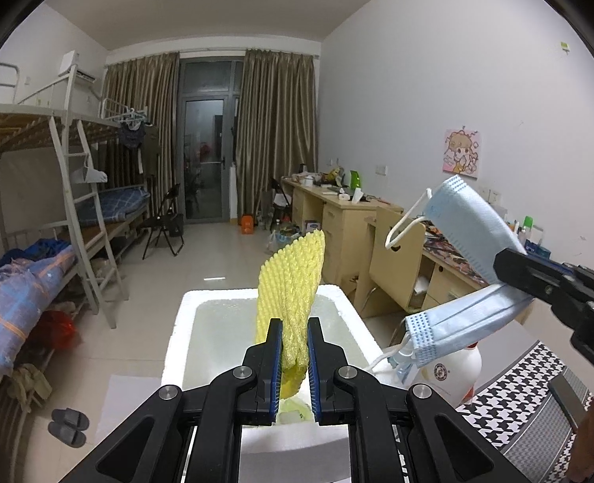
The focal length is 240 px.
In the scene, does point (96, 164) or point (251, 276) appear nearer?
point (251, 276)

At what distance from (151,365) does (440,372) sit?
1388 mm

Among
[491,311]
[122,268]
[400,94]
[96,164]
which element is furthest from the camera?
[96,164]

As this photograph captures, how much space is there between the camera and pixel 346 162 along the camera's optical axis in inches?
106.35

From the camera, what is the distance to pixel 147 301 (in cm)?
159.7

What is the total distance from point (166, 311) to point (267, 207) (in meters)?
1.964

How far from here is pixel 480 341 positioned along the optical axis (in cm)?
38.0

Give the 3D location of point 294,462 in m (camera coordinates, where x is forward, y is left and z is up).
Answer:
(0.108, 0.001, -0.141)

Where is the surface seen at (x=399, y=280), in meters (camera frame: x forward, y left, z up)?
(1.075, -0.489, -0.177)

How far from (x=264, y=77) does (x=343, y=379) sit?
376.6cm

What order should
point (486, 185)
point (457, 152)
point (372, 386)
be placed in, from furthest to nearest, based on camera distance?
1. point (457, 152)
2. point (486, 185)
3. point (372, 386)

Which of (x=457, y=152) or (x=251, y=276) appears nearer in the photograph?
(x=457, y=152)

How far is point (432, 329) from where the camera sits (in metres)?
0.109

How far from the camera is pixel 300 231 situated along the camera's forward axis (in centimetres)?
248.6

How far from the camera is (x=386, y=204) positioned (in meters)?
1.890

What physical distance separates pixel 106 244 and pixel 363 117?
2606 mm

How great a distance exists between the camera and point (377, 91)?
1950 millimetres

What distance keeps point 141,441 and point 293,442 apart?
0.304 ft

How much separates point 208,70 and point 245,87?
2.327 feet

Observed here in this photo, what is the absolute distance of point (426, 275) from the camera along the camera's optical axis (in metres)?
1.000

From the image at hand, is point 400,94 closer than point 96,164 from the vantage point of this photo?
Yes

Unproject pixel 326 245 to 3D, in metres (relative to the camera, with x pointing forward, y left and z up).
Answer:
(1.980, -0.245, -0.028)

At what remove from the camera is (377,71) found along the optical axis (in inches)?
73.58
